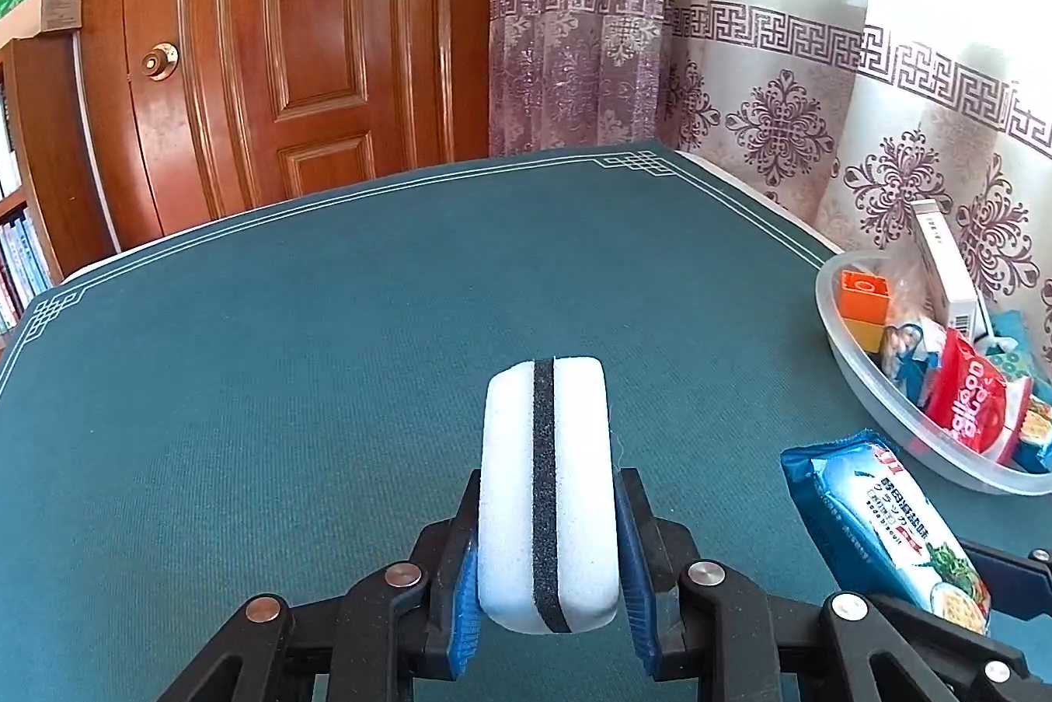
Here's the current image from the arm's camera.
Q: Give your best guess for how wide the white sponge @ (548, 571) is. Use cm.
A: I'd say 2.7 cm.
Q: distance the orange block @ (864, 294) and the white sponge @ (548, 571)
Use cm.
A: Approximately 24.6 cm.
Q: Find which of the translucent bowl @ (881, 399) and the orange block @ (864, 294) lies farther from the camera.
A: It's the orange block.
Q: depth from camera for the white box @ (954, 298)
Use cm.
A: The depth is 19.5 cm.
